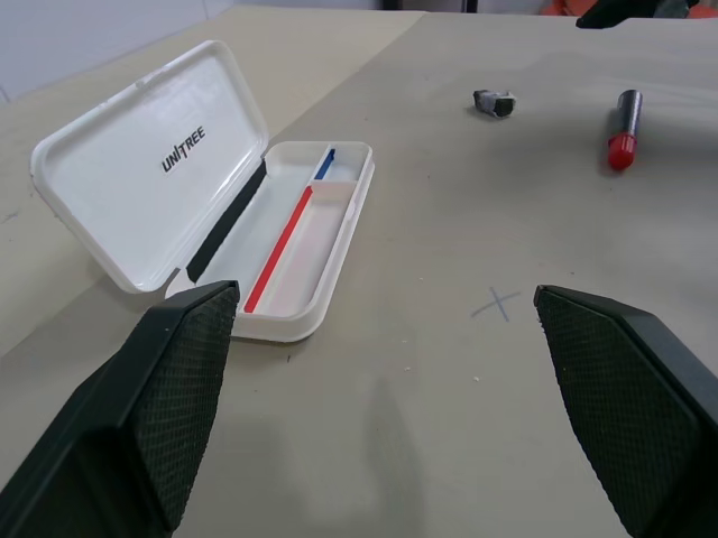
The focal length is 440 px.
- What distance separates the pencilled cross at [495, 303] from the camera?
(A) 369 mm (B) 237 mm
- (B) 237 mm
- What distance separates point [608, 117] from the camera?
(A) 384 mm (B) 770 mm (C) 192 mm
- (A) 384 mm
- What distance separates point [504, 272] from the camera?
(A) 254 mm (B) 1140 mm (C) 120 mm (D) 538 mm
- (A) 254 mm
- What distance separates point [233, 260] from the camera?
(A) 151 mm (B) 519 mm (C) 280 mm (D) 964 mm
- (C) 280 mm
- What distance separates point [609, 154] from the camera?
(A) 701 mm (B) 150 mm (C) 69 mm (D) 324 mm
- (D) 324 mm
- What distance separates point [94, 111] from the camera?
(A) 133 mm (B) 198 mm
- (B) 198 mm
